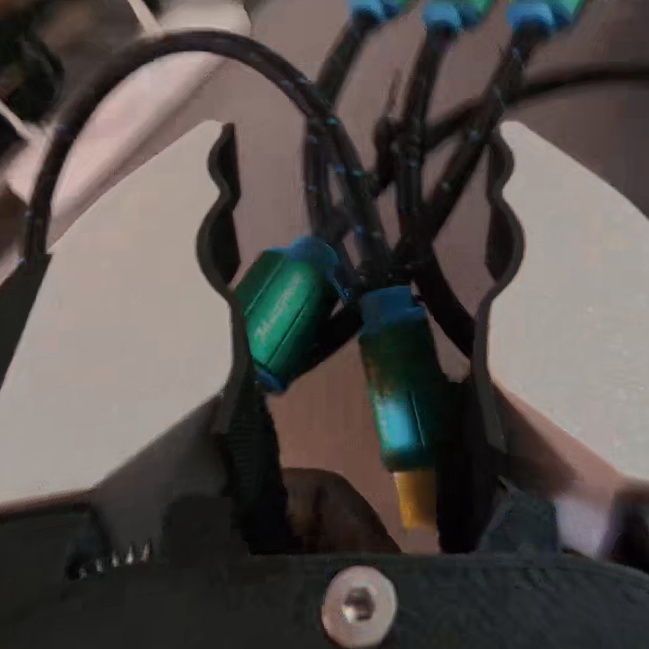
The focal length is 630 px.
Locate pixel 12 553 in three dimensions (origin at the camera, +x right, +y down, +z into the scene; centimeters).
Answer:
(-2.8, 1.9, 6.5)

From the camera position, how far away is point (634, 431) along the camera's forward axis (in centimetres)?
6.9

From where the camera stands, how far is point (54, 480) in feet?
0.230

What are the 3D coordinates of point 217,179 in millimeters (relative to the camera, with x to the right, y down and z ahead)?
(-18, -26, 106)

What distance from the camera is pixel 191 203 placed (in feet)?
0.330

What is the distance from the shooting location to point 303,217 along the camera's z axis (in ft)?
0.978

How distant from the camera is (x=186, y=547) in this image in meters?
0.064

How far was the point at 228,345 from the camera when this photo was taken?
8.0 centimetres

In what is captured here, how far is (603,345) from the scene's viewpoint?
3.03 inches

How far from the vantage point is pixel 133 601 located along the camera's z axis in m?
0.058

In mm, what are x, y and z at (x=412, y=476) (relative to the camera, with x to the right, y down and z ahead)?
(16, 24, 119)

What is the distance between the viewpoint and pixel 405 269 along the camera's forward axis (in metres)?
0.130
